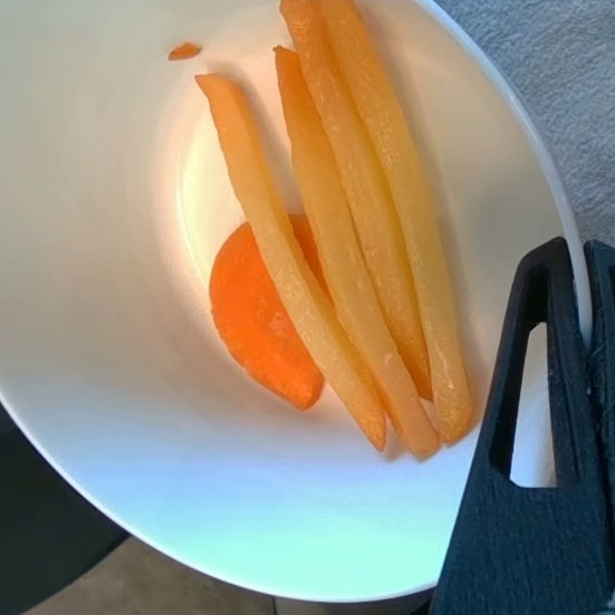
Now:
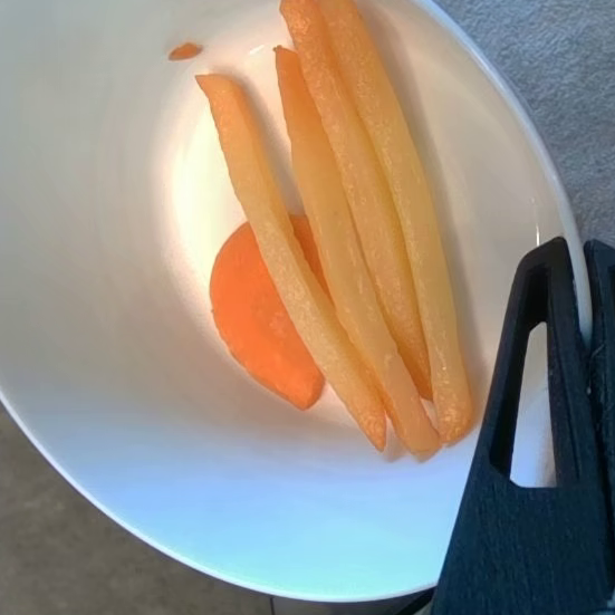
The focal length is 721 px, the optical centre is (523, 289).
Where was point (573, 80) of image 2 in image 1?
out of view
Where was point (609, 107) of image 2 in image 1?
out of view
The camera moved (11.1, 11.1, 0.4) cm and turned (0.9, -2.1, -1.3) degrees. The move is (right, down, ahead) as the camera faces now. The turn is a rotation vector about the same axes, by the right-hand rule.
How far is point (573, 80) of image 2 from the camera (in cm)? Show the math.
Match in image 1: out of view, so can't triangulate
Estimated depth ~ 73.7 cm
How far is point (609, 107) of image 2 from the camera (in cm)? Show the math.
Match in image 1: out of view, so can't triangulate
Estimated depth ~ 73.7 cm
